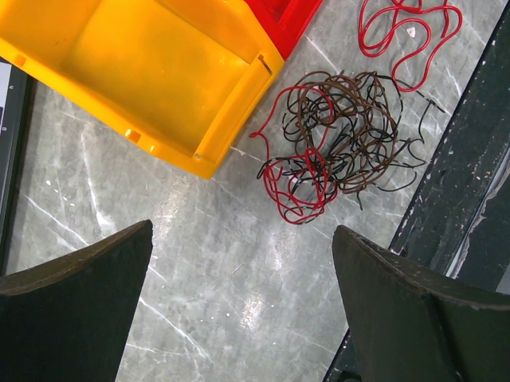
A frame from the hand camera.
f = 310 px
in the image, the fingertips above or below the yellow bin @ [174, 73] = below
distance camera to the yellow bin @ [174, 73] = 283 millimeters
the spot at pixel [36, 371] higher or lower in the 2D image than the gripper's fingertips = lower
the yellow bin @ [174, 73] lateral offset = 69 millimeters to the left
